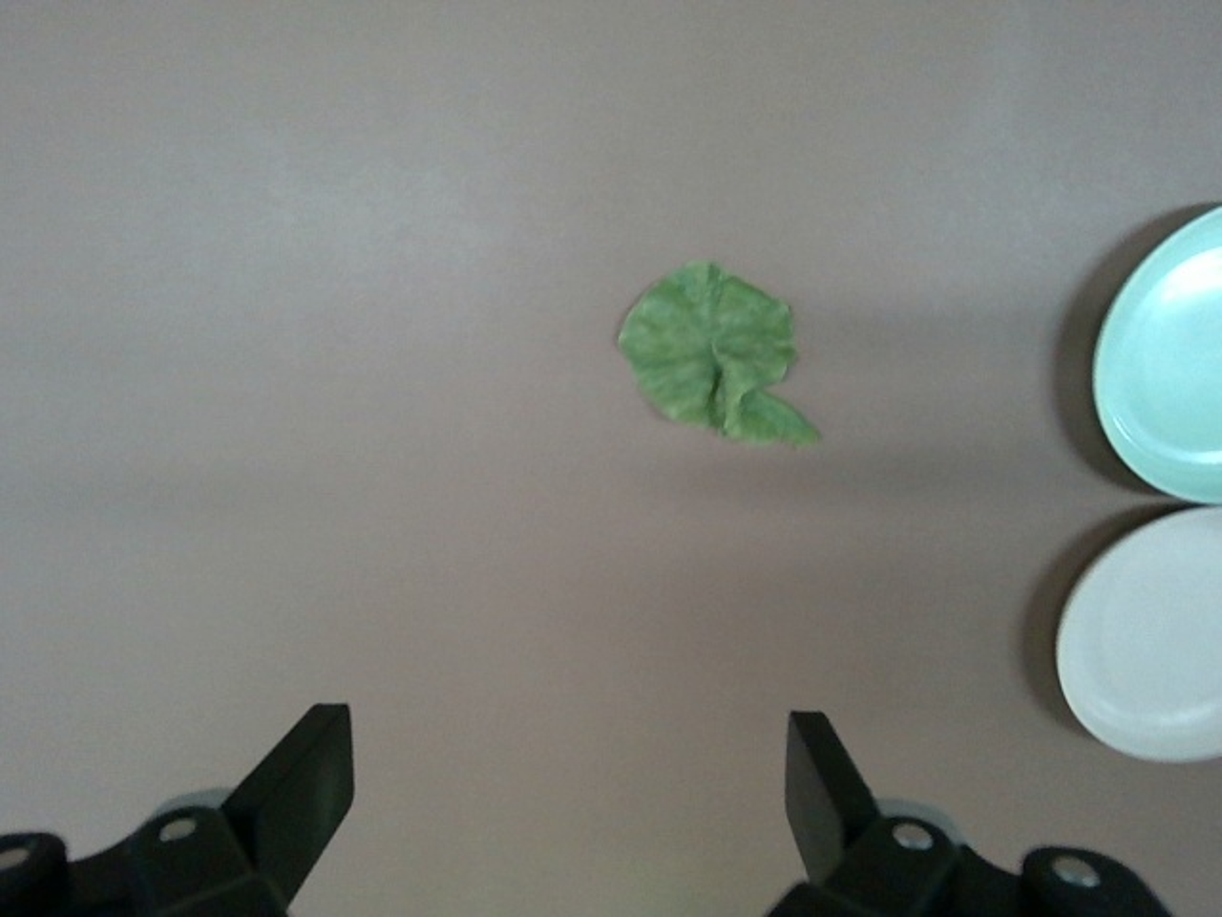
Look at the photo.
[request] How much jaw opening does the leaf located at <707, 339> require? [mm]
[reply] ~106 millimeters.
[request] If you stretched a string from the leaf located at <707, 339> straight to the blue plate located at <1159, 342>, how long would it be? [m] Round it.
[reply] ~0.30 meters.
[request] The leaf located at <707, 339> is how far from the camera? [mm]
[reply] ~495 millimeters.
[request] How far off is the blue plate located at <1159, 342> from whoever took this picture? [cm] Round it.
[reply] ~49 centimeters.
